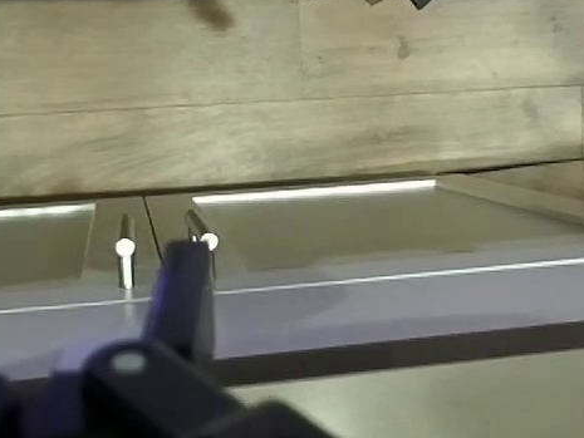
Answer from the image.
> What's the distance from my viewpoint to pixel x=65, y=432? Give it in metres. Just the number.
0.1
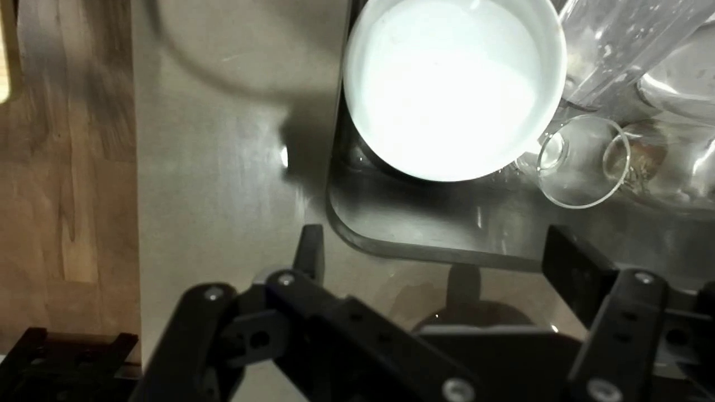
> What's the distance from my viewpoint to pixel x=273, y=130? Give it in metres. Just the number.
0.2
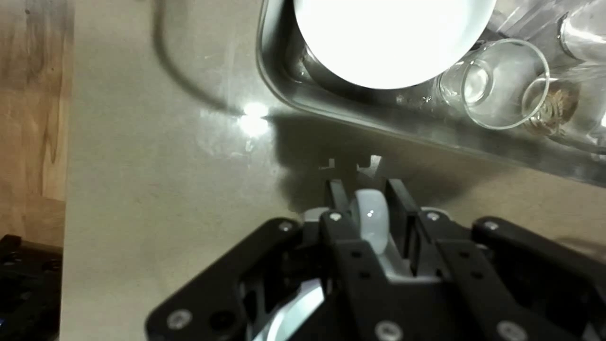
> What's the distance from my viewpoint to pixel x=51, y=183? Give it in metres. Just the number.
1.2
